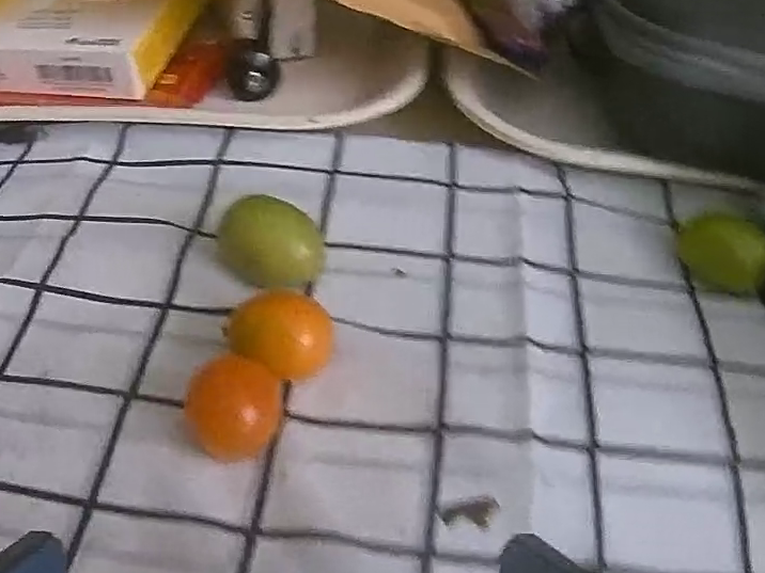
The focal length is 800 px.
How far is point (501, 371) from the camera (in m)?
0.244
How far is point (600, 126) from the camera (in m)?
0.317
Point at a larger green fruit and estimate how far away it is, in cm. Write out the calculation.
Location: (267, 241)
Edges: (218, 241), (323, 241)
Size in pixels = 323 - 218 = 105 px
Real size ≈ 3.6 cm
Distance = focal length * real size / size in pixels = 800 * 3.6 / 105 = 27.4 cm
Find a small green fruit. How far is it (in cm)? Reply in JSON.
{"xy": [723, 251], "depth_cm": 25.9}
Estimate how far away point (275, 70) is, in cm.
35.1
